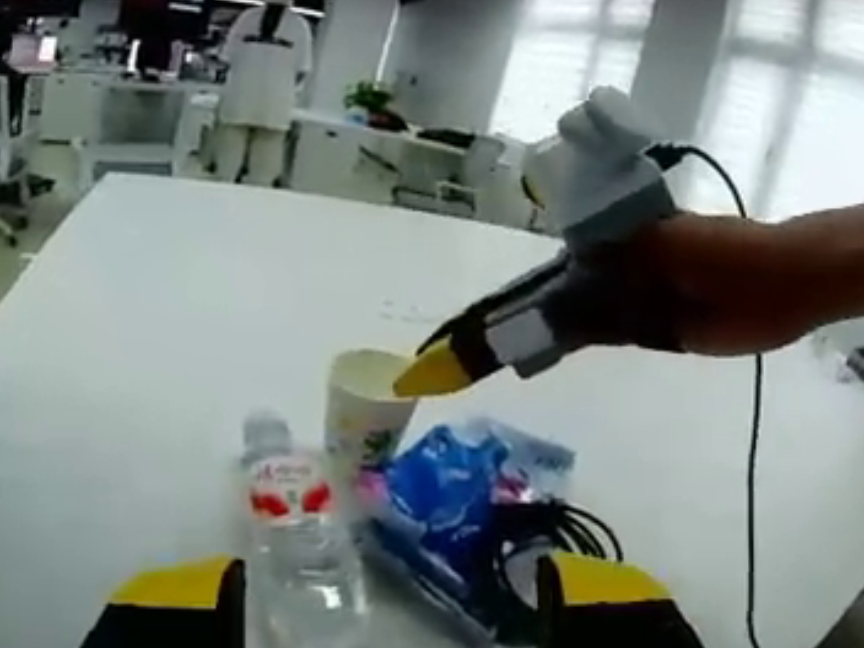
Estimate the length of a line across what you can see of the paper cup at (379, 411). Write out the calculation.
Real span ≈ 5.6 cm
Endpoints: (328, 407), (411, 414)
Apparent span = sqrt((411 - 328)^2 + (414 - 407)^2) = 83 px
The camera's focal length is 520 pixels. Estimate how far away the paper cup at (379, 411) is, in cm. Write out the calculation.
Depth = focal length * real span / apparent span = 520 * 5.6 / 83 = 35.1 cm
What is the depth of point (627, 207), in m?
0.230
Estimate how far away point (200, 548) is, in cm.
28.3
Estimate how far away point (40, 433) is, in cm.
31.9
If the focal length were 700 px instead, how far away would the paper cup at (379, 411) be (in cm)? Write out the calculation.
Depth = focal length * real span / apparent span = 700 * 5.6 / 83 = 47.2 cm
